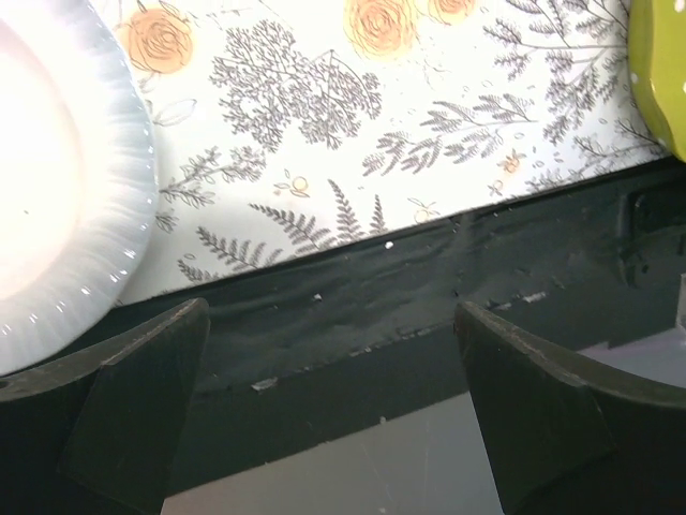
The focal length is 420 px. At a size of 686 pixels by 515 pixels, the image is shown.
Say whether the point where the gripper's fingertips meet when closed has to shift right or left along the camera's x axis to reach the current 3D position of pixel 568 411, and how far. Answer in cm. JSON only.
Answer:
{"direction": "right", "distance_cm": 4.6}

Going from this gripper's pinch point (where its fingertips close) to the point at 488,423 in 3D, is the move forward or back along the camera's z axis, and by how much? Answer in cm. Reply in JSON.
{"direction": "back", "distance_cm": 2.9}

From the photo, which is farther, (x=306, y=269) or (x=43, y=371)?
(x=306, y=269)

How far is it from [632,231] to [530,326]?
9.8 centimetres

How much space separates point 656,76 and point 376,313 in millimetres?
208

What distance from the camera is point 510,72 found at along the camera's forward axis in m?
0.235

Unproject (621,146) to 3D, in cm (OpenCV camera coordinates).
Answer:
(18.4, -7.4, 26.7)

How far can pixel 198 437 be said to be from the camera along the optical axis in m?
0.243

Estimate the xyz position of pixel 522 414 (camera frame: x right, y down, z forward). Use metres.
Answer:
(0.045, 0.036, 0.099)

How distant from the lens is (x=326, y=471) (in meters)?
0.274

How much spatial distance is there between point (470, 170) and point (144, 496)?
0.718ft

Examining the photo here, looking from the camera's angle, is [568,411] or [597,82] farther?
[597,82]

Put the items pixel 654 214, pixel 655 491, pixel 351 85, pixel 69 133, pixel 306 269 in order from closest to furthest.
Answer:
pixel 655 491, pixel 69 133, pixel 351 85, pixel 306 269, pixel 654 214

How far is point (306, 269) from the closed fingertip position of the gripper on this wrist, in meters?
0.090

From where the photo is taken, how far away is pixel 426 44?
0.717ft

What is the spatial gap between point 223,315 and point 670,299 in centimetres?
32.6

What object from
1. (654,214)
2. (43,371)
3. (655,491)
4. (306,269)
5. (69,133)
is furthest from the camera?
(654,214)

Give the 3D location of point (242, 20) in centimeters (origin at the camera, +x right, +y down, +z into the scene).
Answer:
(-4.3, -11.2, 19.4)

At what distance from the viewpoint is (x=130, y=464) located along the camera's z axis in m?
0.095

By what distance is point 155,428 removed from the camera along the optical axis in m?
0.108

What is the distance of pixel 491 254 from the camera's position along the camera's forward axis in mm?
266

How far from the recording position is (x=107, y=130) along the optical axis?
16.2 centimetres

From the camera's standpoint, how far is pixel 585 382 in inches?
3.07

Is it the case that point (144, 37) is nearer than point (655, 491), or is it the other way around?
point (655, 491)

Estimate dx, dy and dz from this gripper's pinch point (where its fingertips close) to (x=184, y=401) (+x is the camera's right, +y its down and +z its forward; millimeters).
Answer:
(-45, 25, -21)

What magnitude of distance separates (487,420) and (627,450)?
6.0 centimetres

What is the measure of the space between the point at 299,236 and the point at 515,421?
0.149 meters
